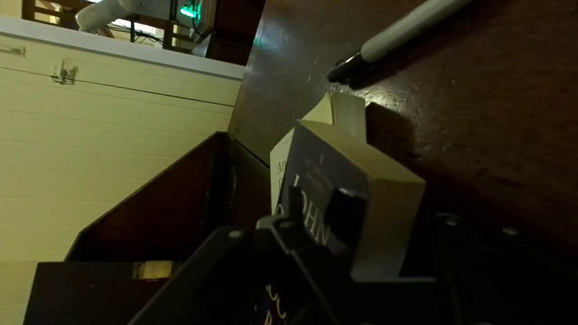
Prompt: Figure out whether the spot at (444, 116) or the spot at (552, 191) is nearer the camera.
Response: I'd say the spot at (552, 191).

Prompt: How far away does the spot at (210, 85) sit from the point where this was shot?
Response: Close to 107.4 centimetres.

Prompt: Which of the spot at (506, 115) and the spot at (88, 95) is at the greater distance from the camera?
Response: The spot at (88, 95) is more distant.

Prompt: which one closer to camera, the spot at (120, 269) or the spot at (47, 254)?
Response: The spot at (120, 269) is closest.

